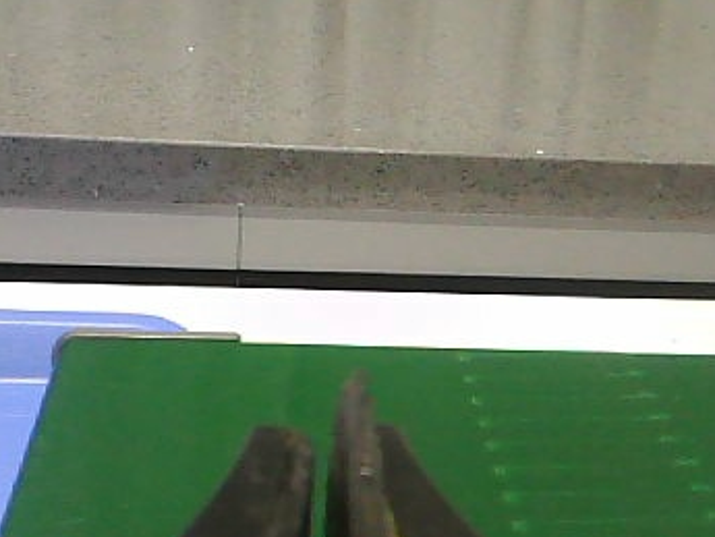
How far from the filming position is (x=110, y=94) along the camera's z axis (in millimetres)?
645

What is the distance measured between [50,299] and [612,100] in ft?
1.317

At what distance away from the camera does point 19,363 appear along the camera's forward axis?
512 millimetres

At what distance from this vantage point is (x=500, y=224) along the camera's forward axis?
617 mm

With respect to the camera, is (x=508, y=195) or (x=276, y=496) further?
(x=508, y=195)

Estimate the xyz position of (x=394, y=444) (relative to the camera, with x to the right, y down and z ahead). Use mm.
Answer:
(4, 19, 109)

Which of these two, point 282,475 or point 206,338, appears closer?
point 282,475

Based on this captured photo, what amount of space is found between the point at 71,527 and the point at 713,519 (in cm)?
22.2

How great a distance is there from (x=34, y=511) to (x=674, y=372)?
0.892 feet

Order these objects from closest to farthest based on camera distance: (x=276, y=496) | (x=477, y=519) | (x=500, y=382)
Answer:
(x=276, y=496)
(x=477, y=519)
(x=500, y=382)

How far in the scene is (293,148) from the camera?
0.586 meters

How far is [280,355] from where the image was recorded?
0.437 m

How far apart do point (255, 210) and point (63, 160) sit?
11.4cm

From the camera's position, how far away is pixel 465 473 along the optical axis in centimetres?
37.7

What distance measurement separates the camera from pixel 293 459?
0.108 meters

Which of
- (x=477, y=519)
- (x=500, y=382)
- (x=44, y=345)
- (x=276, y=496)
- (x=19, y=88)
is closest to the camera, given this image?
(x=276, y=496)

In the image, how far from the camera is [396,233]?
617 mm

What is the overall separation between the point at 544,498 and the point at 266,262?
295 millimetres

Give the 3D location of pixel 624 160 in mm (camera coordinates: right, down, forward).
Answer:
(157, -64, 603)

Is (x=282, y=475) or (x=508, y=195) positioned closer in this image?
(x=282, y=475)

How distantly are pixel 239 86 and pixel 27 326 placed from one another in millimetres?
248

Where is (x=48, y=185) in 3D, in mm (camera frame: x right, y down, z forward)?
(-179, -48, 584)

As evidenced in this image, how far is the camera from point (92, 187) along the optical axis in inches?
23.12
